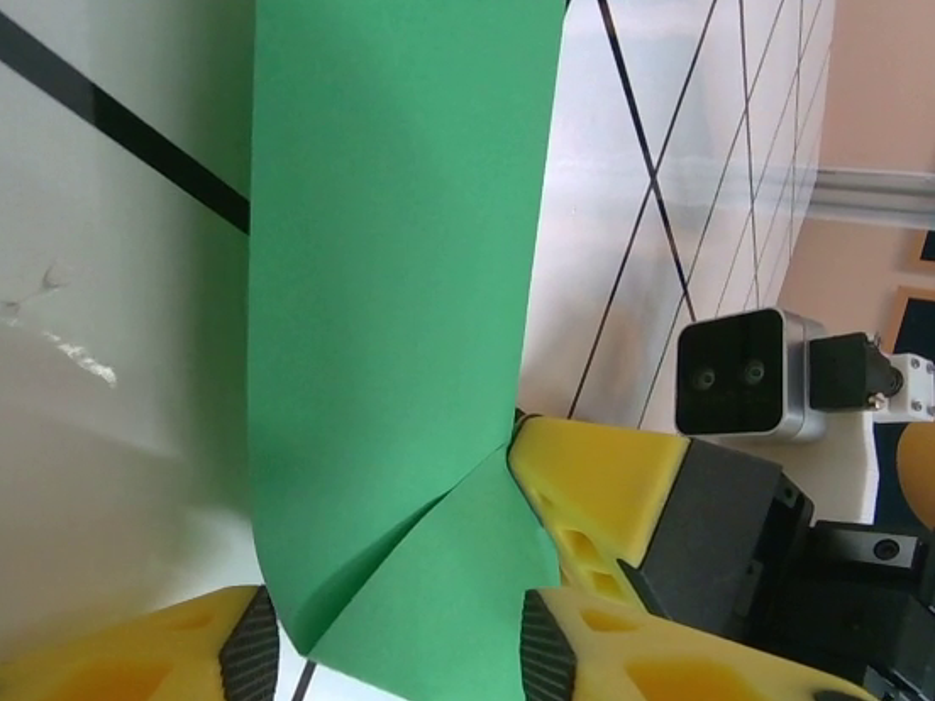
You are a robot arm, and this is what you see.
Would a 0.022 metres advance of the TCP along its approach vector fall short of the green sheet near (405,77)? Yep.
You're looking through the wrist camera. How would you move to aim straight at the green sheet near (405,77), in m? Right by 0.001 metres, then up by 0.068 metres.
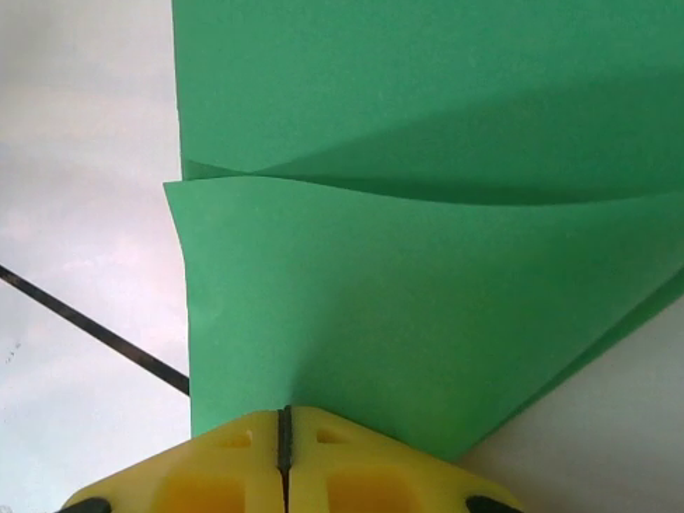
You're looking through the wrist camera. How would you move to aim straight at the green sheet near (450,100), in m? Right by 0.021 metres, then up by 0.056 metres.
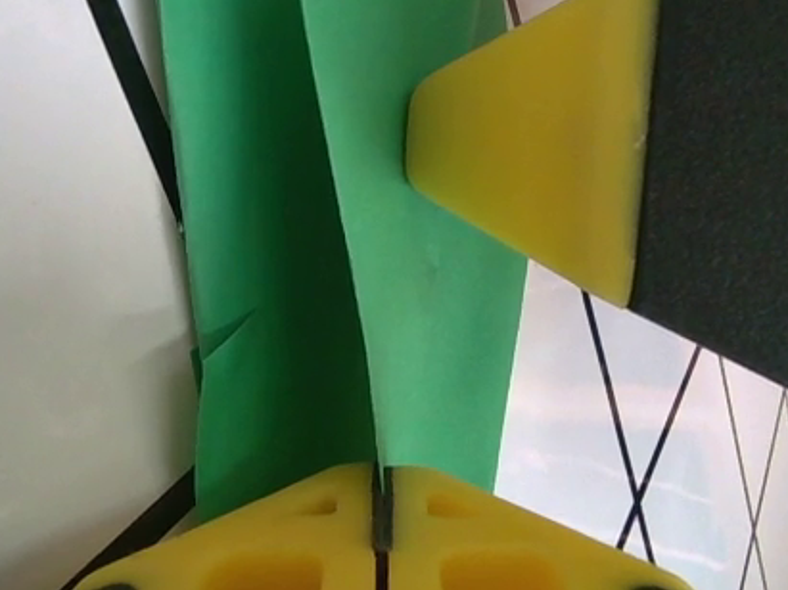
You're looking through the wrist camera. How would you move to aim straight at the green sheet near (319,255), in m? Left by 0.009 metres, then up by 0.024 metres.
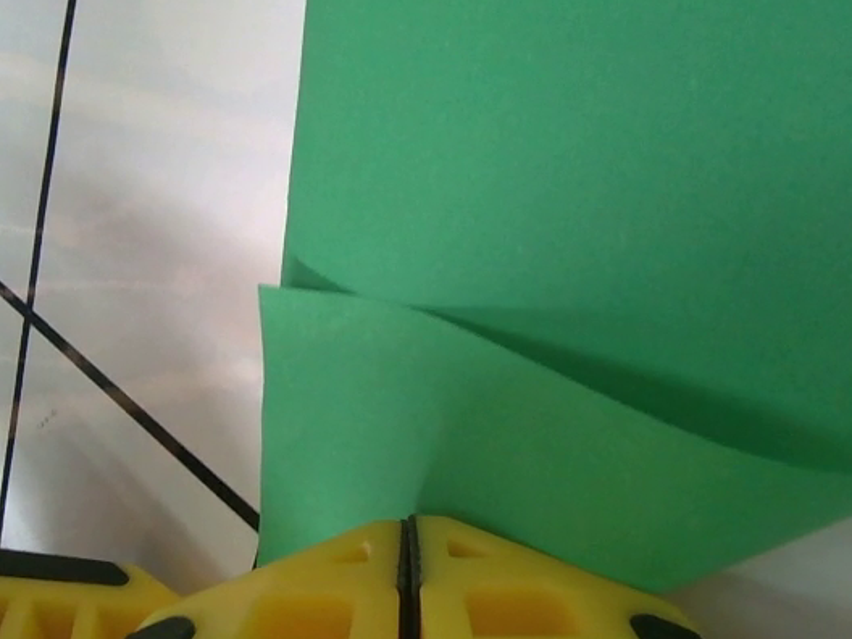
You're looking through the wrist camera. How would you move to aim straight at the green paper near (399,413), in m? Left by 0.002 metres, then up by 0.018 metres.
